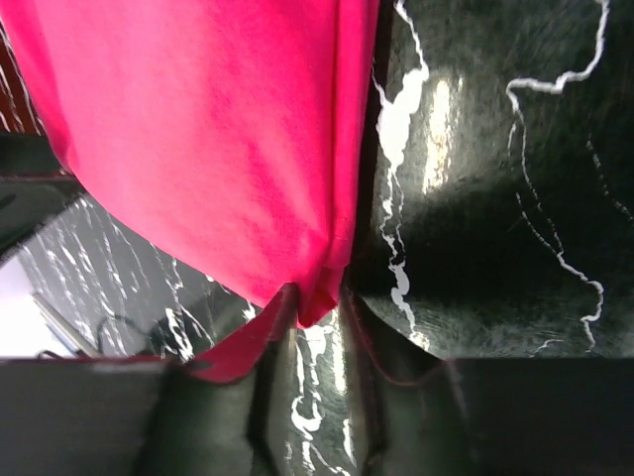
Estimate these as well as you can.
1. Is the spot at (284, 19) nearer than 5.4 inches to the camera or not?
yes
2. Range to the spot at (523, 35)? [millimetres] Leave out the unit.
84
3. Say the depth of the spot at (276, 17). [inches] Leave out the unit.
4.0
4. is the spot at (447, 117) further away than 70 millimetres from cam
yes
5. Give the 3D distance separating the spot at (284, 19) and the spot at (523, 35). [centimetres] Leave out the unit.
5.8
